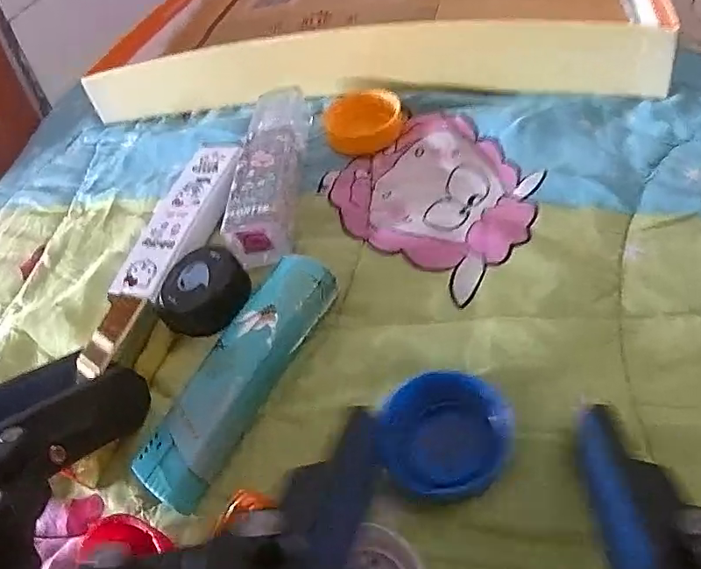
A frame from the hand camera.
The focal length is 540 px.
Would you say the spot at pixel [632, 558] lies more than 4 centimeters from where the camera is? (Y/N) Y
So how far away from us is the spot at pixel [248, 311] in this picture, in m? 0.156 meters
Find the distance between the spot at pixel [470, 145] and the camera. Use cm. 18.9 centimeters
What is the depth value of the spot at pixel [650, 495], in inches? 2.8 inches
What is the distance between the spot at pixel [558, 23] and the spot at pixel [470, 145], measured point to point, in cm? 6.0 centimeters
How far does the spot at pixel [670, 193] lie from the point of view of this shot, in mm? 155 millimeters
